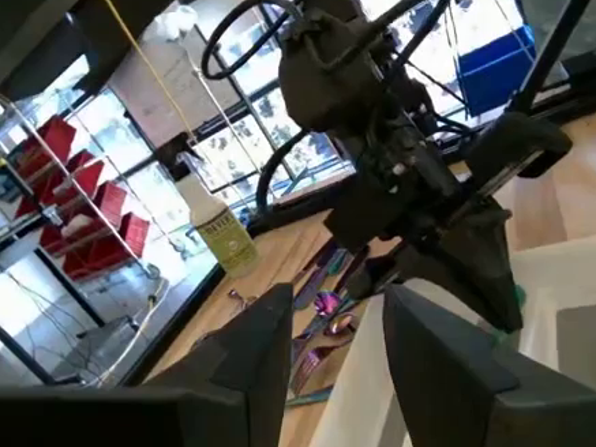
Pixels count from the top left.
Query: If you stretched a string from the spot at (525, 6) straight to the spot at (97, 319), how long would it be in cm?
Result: 318.6 cm
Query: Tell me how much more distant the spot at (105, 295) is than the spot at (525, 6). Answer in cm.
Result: 158.4 cm
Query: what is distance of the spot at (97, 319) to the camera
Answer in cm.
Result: 311.2 cm
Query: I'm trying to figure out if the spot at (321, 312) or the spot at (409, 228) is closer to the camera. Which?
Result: The spot at (409, 228)
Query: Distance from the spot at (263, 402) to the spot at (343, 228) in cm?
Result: 23.1 cm
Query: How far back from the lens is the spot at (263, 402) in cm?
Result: 6.8 cm
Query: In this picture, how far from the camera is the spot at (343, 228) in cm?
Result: 29.5 cm
